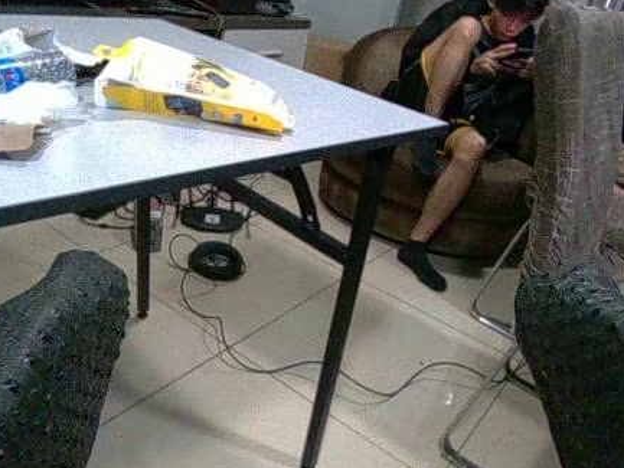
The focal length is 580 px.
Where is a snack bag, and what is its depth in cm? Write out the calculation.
Pixel: (154, 77)
Endpoints: (104, 69), (276, 96)
Size in the image = sqrt((276 - 104)**2 + (96 - 69)**2) = 174 px
Physical size ~ 19.0 cm
Depth = focal length * physical size / size in the image = 580 * 19.0 / 174 = 63.3 cm
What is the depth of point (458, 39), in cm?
175.9
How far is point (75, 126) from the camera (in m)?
0.560
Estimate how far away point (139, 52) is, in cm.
62.5
